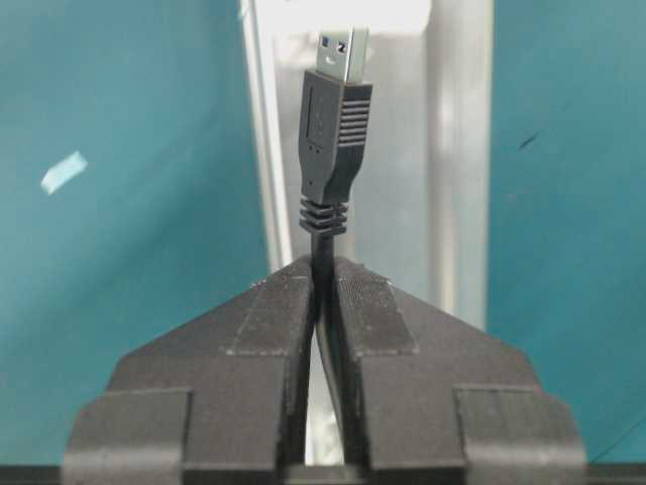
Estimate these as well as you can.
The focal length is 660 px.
<question>Is the point at 187,18 in excess of 3in from the lens? Write 1 for yes and 0 for no.</question>
<answer>1</answer>
<question>Is the point at 141,114 in excess of 10in from the lens? Write 1 for yes and 0 for no.</question>
<answer>0</answer>
<question>Is the point at 187,211 in excess of 17in from the lens? Write 1 for yes and 0 for no.</question>
<answer>0</answer>
